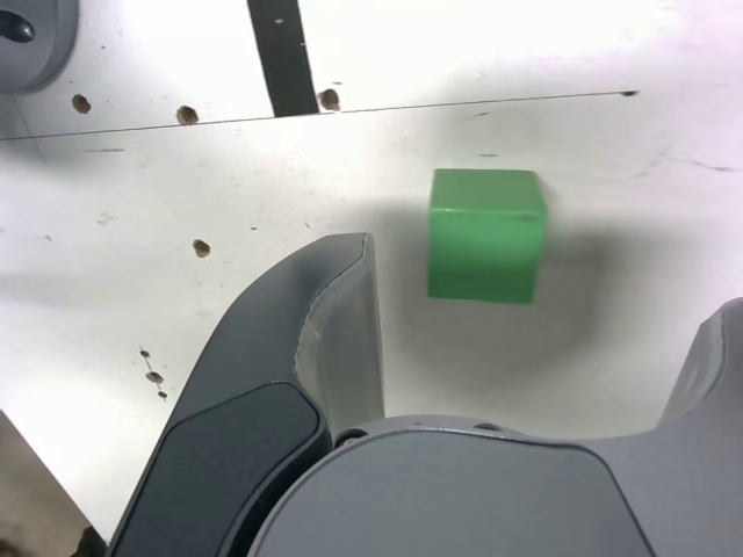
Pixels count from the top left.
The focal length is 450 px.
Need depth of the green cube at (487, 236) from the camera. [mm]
157
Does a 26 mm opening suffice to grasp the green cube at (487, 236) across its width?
No
